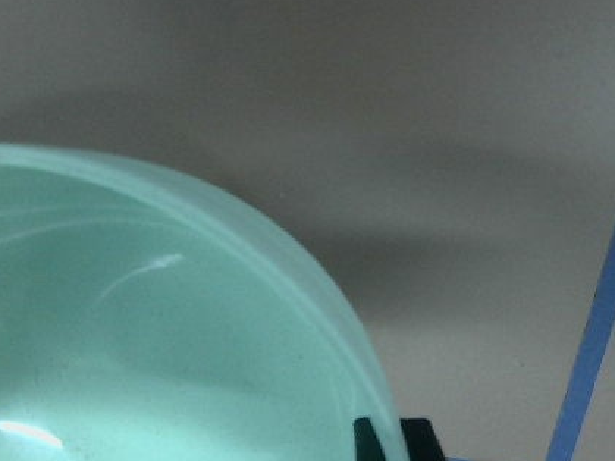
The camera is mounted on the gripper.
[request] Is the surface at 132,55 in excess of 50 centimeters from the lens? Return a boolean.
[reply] false
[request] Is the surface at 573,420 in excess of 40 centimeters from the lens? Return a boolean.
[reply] false
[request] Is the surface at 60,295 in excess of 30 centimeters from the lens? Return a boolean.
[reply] false
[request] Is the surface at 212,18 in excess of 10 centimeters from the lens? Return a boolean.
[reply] true
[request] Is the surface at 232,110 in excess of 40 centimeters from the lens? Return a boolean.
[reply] false
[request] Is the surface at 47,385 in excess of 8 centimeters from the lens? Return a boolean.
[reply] true
